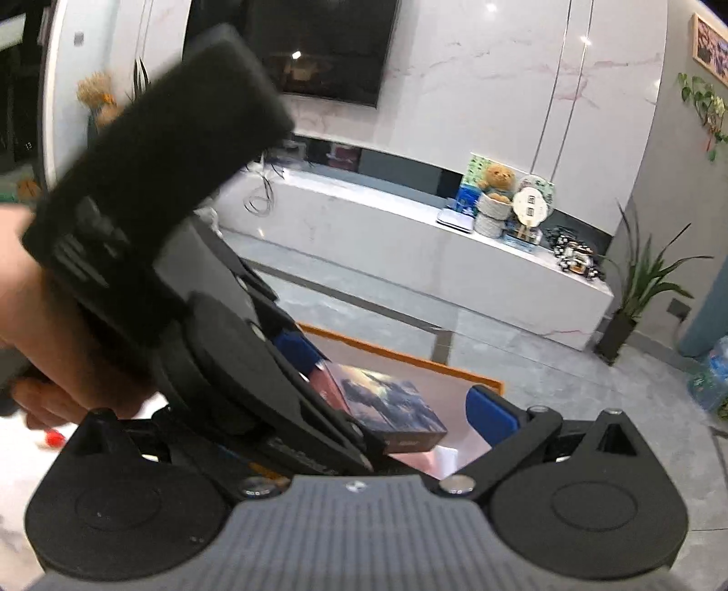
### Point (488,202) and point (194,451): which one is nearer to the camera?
Point (194,451).

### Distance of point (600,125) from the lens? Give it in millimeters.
About 1018 mm.

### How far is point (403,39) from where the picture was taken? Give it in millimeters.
About 1147 mm.

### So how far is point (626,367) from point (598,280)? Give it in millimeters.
About 468 mm.

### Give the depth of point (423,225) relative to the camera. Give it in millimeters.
About 1297 mm.

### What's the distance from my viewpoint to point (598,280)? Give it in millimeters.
About 1176 mm.

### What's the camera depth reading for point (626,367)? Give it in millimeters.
About 1214 mm.

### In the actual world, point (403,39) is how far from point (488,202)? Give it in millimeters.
About 826 mm.

